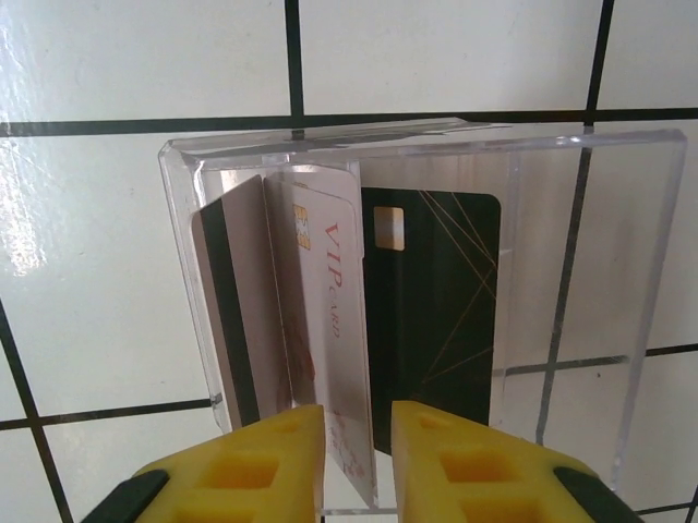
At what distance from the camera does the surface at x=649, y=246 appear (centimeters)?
Roughly 16.9 cm from the viewpoint.
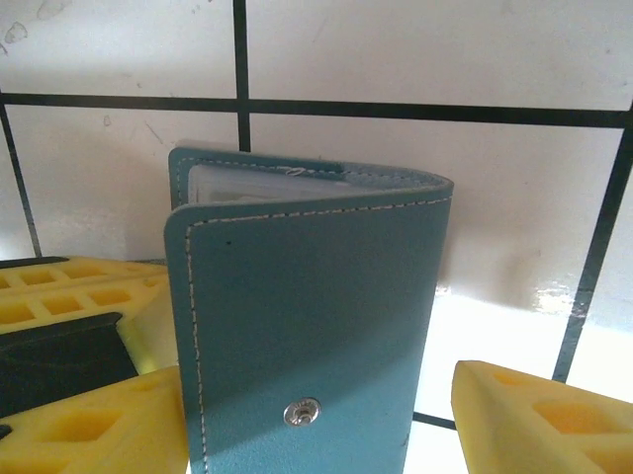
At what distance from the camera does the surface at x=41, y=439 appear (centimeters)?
Roughly 6.2 cm from the viewpoint.
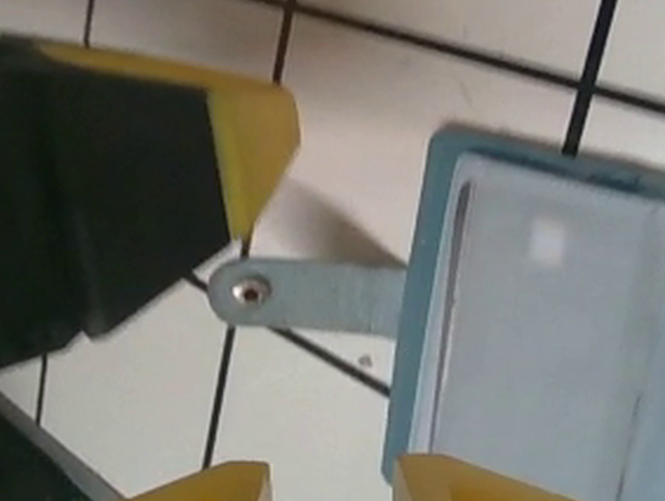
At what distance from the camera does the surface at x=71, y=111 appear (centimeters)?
Roughly 17.8 cm from the viewpoint.
